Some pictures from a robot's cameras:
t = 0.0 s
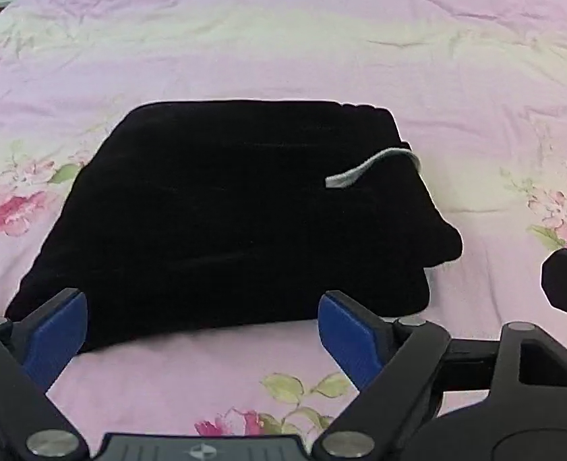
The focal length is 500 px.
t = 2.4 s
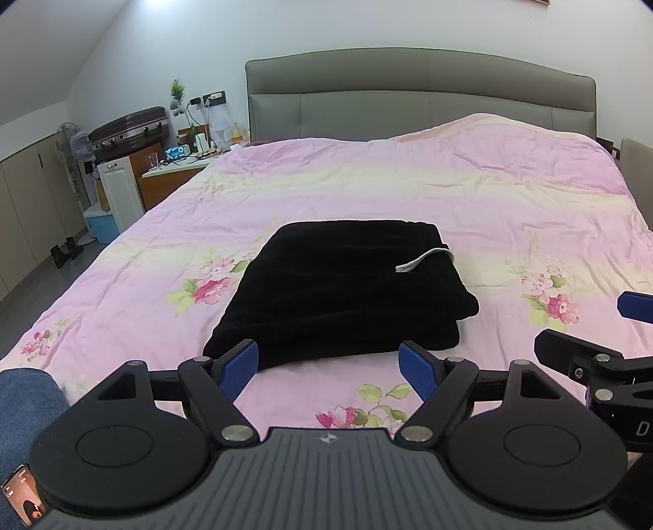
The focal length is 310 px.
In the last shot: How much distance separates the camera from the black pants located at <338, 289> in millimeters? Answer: 347 mm.
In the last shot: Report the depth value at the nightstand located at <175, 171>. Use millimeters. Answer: 1460 mm.
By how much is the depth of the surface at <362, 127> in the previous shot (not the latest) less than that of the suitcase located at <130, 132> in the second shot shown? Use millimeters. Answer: 1028 mm.
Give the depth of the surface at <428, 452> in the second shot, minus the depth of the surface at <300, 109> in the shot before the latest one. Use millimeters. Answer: -420 mm.
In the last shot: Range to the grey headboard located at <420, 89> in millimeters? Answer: 1218 mm.
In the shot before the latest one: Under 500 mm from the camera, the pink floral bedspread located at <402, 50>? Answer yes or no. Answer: No.
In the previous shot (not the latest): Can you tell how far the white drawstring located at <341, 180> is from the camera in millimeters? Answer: 378 mm.
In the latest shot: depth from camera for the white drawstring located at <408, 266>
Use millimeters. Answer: 370 mm.
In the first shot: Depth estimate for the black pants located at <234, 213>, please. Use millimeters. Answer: 346 mm.
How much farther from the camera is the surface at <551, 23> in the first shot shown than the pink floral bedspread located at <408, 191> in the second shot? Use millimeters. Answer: 152 mm.
